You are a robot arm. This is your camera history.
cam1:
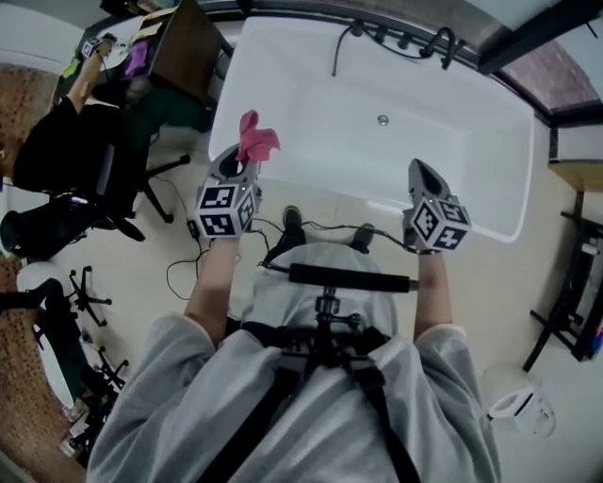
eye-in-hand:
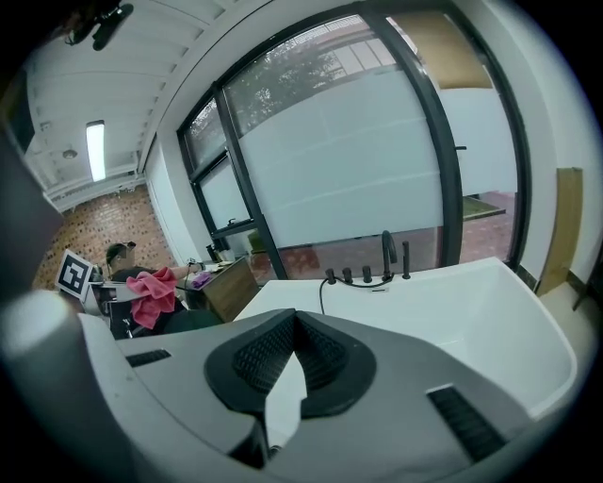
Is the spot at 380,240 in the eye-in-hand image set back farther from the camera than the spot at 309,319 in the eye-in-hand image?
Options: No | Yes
Yes
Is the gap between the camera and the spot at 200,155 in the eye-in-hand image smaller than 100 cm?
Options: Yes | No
No
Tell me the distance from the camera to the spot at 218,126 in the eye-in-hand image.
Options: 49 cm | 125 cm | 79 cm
125 cm
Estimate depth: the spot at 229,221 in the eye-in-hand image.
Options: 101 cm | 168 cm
168 cm
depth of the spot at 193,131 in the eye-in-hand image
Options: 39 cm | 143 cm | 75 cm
143 cm
